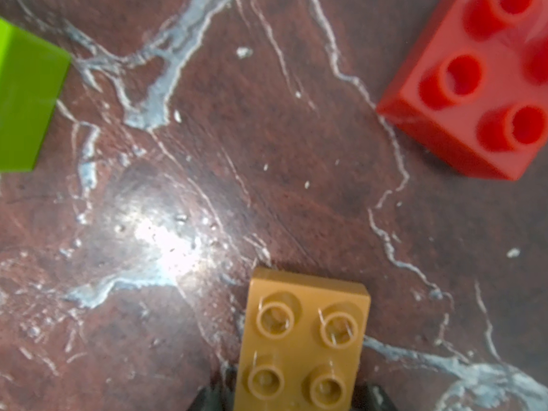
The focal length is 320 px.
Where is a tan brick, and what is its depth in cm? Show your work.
Position in the image: (301, 391)
Edge pixels: (235, 384), (351, 404)
Size in pixels = sqrt((351 - 235)**2 + (404 - 384)**2) = 118 px
True size ~ 3.1 cm
Distance from the camera = focal length * true size / size in pixels = 320 * 3.1 / 118 = 8.4 cm
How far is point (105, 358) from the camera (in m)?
0.095
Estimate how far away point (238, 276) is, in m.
0.092
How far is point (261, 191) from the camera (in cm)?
8.8
